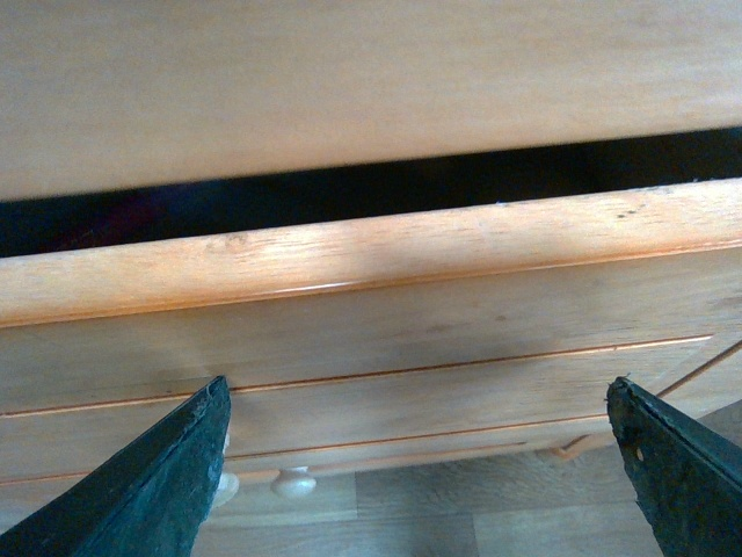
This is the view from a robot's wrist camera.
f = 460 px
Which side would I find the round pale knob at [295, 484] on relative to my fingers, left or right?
Left.
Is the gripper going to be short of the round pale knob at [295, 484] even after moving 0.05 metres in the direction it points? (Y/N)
Y.
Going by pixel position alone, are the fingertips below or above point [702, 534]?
Above.
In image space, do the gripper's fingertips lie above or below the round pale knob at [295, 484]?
Above.
